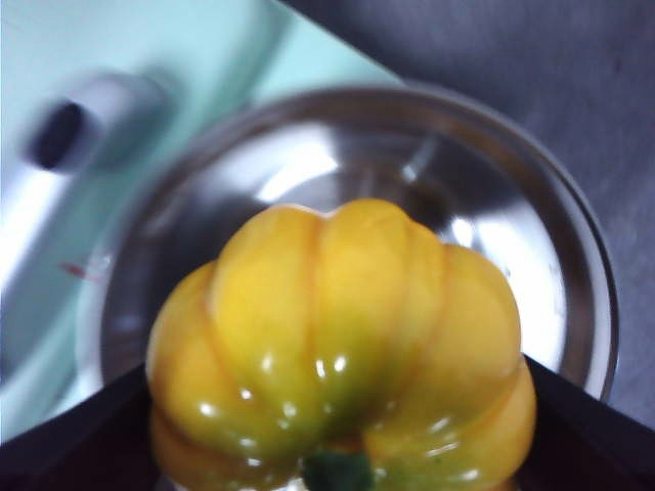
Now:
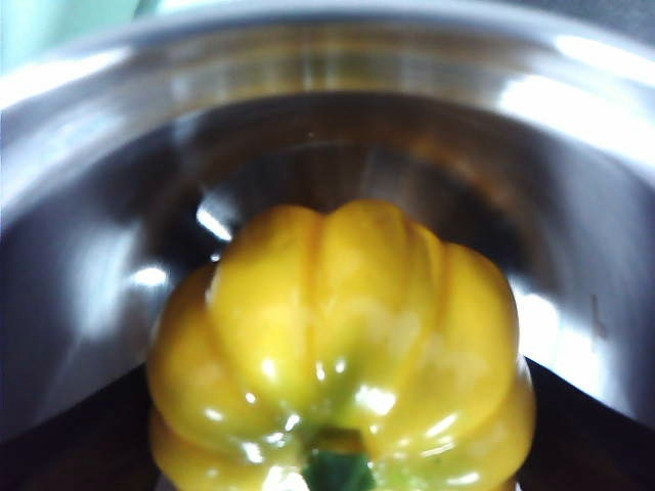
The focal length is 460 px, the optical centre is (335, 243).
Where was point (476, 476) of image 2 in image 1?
moved
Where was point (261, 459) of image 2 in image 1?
moved
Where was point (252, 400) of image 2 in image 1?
moved
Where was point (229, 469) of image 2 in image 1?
moved
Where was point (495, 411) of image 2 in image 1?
moved
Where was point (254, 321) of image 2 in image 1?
moved
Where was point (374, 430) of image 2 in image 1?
moved
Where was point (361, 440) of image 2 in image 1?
moved
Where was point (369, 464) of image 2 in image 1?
moved
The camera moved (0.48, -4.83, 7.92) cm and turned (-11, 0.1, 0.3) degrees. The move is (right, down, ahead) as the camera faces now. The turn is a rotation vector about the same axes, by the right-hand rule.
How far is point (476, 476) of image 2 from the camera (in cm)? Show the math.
In image 1: it moved, so can't triangulate
Depth: about 7.4 cm
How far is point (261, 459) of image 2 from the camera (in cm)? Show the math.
In image 1: it moved, so can't triangulate
Depth: about 7.5 cm
